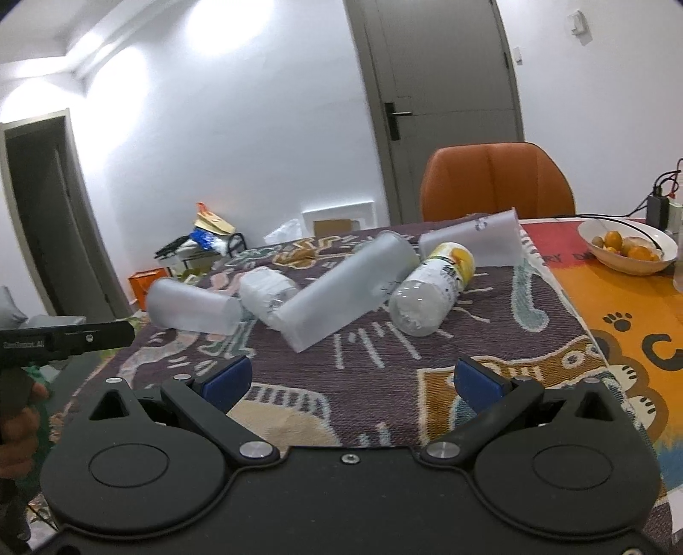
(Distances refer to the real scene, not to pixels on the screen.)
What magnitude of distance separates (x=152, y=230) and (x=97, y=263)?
725 mm

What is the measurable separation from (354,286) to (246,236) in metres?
1.923

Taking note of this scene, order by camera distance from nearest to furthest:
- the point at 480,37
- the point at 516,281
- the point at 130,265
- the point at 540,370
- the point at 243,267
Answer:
1. the point at 540,370
2. the point at 516,281
3. the point at 243,267
4. the point at 480,37
5. the point at 130,265

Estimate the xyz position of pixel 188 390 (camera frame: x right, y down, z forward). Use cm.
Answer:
(-4.6, 3.1, 7.9)

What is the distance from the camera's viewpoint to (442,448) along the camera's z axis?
0.187 ft

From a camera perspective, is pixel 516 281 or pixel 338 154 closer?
pixel 516 281

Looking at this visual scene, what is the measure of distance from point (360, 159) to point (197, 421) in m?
1.888

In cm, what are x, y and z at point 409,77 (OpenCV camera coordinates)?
(33.3, -116.0, 151.3)

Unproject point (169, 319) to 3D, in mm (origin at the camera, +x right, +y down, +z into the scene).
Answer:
(-288, 59, 447)

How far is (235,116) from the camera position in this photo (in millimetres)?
1757

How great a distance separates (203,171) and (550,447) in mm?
2326

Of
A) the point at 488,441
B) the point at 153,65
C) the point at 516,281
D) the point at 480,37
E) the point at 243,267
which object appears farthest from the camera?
the point at 153,65

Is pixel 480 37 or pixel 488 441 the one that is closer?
pixel 488 441

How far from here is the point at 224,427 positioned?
0.207ft

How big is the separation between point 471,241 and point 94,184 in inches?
117.56

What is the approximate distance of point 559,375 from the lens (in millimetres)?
233

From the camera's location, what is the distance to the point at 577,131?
36.48 inches

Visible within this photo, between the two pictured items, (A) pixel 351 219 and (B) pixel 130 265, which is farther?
(B) pixel 130 265

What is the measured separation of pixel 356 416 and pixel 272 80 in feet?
6.482

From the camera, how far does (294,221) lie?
1.904 meters

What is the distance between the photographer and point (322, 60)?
5.042ft

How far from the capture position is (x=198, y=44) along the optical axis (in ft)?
4.994

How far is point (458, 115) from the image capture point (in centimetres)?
156.5
